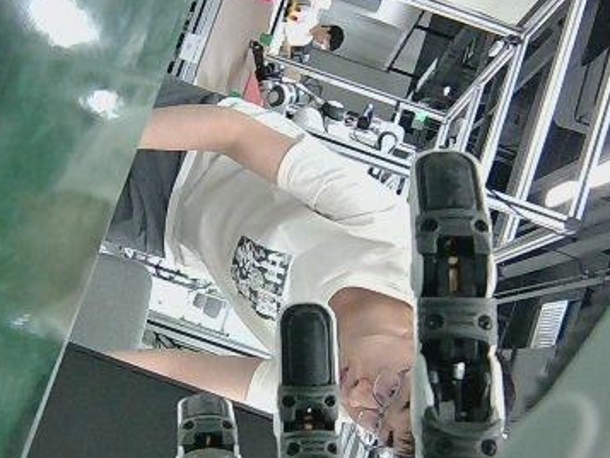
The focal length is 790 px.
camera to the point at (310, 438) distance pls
24.1 centimeters.
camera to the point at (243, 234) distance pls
144.7 centimeters.
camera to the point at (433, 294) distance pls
19.5 centimeters.
